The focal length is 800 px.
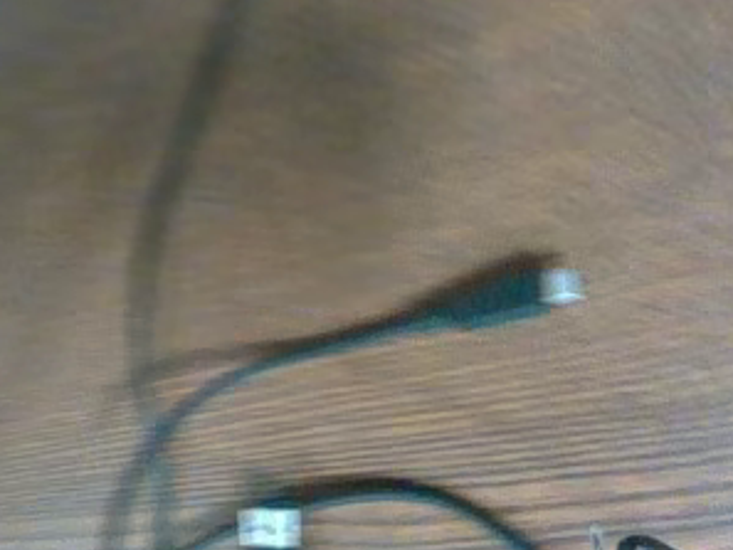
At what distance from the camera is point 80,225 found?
0.257m

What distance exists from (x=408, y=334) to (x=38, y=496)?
14.9 cm

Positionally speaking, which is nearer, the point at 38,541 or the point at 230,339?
the point at 230,339

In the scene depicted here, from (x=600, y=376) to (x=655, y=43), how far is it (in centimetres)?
8.0

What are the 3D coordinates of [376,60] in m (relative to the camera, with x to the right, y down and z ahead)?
(0.002, -0.058, 0.222)

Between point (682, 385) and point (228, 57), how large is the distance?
5.89 inches

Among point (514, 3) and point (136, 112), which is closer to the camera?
point (514, 3)

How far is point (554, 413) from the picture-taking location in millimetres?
212

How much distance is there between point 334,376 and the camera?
230mm

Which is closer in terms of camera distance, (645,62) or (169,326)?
(645,62)

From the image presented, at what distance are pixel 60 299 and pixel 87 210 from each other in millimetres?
33

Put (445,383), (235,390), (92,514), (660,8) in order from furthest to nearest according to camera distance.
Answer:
(92,514) > (235,390) > (445,383) > (660,8)

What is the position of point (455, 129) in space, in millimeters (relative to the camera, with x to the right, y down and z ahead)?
(22, -38, 216)

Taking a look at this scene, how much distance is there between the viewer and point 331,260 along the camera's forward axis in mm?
229

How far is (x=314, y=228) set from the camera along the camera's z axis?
0.754 ft

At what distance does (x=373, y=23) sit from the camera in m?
0.221

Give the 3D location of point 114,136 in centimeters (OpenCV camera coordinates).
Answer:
(-8.2, -4.5, 25.0)

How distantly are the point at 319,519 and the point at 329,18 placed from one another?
0.143 meters

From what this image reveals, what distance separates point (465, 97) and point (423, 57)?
16mm

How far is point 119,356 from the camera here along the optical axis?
0.833ft

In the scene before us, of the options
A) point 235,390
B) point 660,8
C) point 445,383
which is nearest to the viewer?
point 660,8

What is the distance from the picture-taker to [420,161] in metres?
0.219

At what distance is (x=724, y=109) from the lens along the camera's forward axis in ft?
0.646
